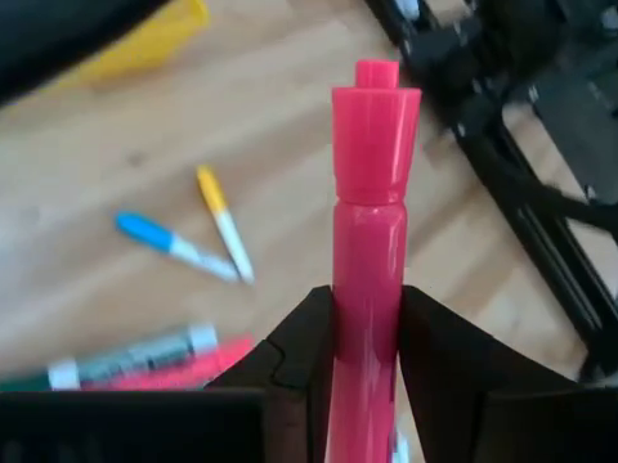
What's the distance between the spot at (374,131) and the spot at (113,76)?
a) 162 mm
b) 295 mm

b

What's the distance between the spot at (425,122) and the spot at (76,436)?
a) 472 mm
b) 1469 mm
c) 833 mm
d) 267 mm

a

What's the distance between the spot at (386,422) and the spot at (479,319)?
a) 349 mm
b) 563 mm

a

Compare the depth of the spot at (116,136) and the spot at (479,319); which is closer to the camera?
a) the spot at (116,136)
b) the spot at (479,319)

a

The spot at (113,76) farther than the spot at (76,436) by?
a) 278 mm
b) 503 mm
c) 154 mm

a

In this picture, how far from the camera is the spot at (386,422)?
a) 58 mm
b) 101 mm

b

